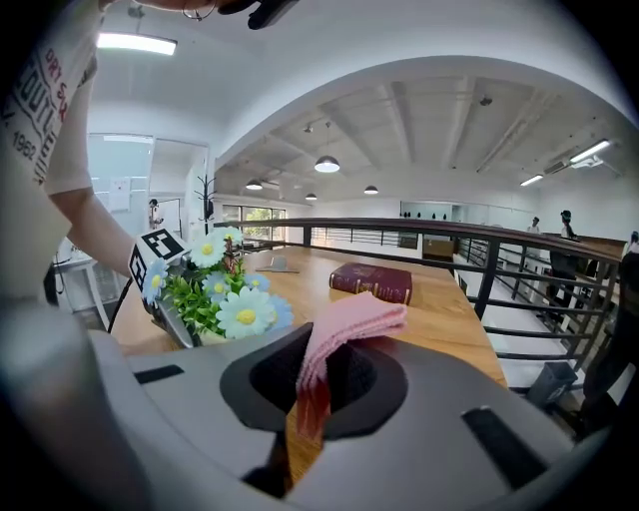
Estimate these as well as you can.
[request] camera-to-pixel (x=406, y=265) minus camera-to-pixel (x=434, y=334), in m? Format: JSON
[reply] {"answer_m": 0.458}
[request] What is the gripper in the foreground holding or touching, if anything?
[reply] A pink cloth
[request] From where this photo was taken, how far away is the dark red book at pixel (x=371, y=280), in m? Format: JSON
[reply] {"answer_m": 0.383}
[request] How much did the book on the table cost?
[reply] The photo can't tell us what the book cost.
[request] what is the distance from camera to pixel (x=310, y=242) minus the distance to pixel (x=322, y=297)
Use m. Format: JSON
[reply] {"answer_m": 0.872}
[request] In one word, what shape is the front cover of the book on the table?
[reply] Rectangular
